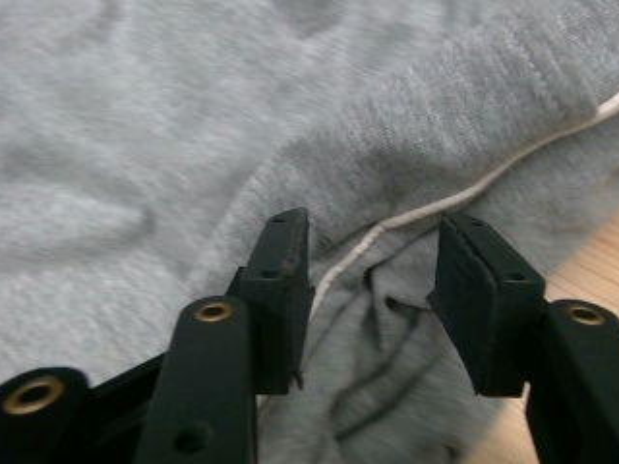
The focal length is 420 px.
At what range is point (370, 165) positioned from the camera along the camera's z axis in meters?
0.108

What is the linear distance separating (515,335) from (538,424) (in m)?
0.015

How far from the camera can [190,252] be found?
144 millimetres

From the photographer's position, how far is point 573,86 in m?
0.090

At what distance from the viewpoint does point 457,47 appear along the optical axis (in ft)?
0.326

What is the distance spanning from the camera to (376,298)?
109mm

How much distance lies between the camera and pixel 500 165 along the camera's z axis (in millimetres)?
106

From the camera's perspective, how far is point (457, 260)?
87 mm

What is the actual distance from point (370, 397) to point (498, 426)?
3.0cm

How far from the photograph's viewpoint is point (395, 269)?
113 mm

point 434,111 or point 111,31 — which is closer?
point 434,111

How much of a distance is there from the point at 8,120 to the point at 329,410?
174 millimetres

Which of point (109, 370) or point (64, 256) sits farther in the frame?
point (64, 256)

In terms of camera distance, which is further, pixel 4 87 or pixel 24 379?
pixel 4 87

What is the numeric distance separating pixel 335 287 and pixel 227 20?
0.136 m

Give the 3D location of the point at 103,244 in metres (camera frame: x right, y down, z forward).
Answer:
(-0.070, 0.004, 0.150)

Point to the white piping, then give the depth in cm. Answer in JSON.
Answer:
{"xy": [511, 161], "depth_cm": 10.9}

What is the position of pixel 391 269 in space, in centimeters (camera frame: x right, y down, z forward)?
(2.3, 1.0, 11.3)
